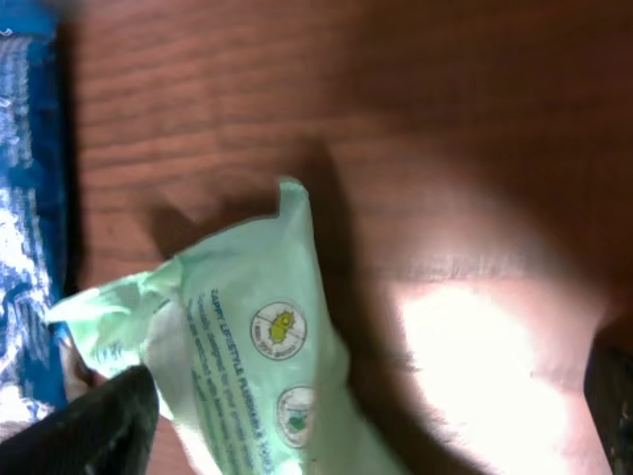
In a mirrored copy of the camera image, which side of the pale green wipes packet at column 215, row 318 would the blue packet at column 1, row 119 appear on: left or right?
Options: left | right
right
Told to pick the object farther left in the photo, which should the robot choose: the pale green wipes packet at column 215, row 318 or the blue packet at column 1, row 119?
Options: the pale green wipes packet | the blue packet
the blue packet
